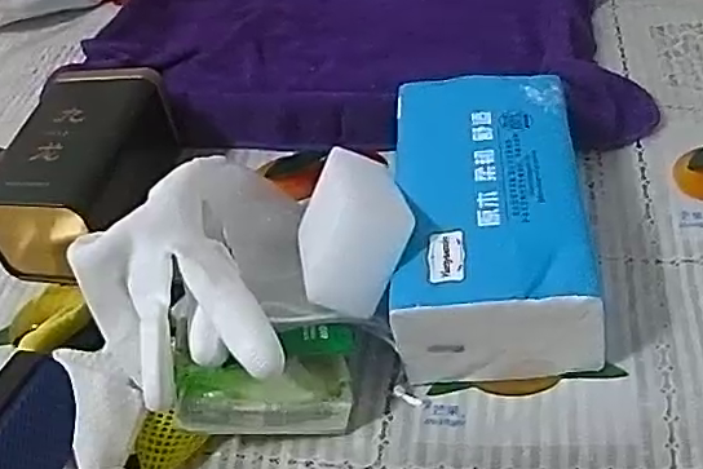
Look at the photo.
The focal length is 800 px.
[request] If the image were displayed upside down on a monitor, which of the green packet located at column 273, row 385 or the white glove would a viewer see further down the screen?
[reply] the white glove
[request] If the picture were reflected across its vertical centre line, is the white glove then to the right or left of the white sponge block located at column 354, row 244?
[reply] right
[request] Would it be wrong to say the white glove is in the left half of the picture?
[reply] no
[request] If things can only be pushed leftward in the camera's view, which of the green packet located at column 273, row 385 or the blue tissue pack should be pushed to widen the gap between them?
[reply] the green packet
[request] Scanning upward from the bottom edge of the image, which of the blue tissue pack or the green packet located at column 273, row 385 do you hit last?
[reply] the blue tissue pack
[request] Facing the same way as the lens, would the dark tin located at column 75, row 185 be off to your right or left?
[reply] left
